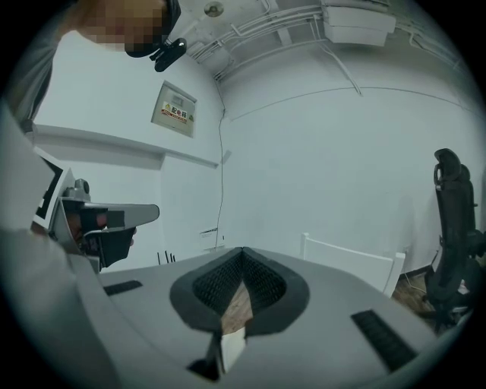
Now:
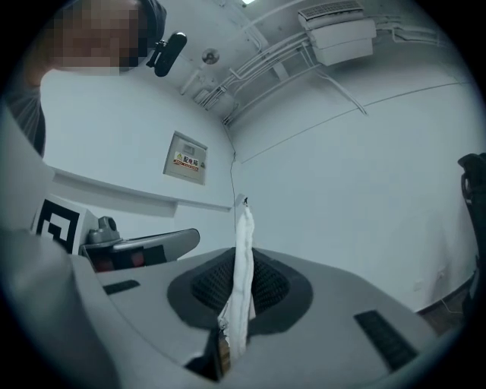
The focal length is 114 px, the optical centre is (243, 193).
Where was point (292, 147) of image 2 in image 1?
[284, 109]
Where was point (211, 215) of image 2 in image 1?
[198, 169]
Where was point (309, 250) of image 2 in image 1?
[290, 205]
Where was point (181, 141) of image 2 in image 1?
[170, 92]
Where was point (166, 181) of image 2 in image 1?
[154, 130]
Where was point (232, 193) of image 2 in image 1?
[220, 149]
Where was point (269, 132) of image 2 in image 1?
[262, 92]
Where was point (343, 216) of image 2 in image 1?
[323, 178]
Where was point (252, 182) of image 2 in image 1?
[240, 140]
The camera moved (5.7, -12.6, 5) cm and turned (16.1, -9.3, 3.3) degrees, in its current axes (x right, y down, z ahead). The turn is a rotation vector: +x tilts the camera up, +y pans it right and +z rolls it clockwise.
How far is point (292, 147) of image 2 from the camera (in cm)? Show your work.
Same point in image 1: (284, 109)
Lens distortion: too large to triangulate
Depth by eye ≈ 110.3 cm
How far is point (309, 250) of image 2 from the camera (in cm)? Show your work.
Same point in image 1: (290, 205)
Lens distortion: too large to triangulate
Depth by eye ≈ 82.5 cm
